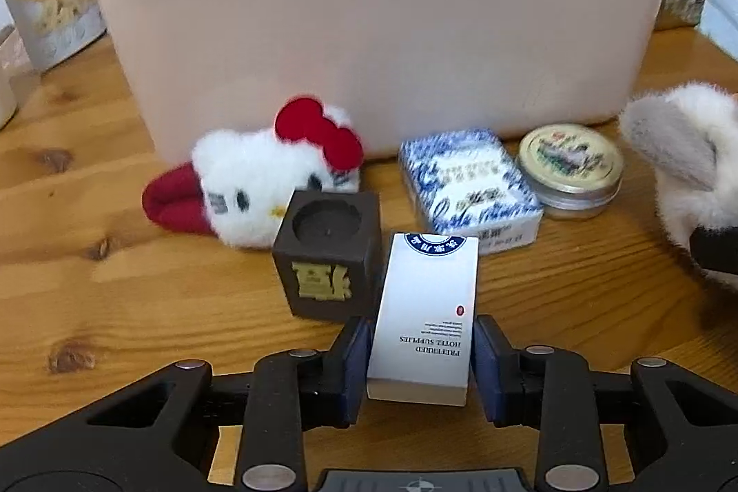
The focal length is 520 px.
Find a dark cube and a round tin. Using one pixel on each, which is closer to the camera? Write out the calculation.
Dark cube: pixel (329, 264), depth ≈ 16.4 cm
Round tin: pixel (571, 163), depth ≈ 23.4 cm
Comparison: 16.4 < 23.4
Answer: dark cube
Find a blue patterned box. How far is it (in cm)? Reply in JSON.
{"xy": [470, 187], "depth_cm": 21.9}
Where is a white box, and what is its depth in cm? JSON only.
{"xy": [422, 318], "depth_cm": 14.4}
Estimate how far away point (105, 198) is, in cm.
24.6
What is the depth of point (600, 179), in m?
0.226
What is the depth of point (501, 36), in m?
0.215
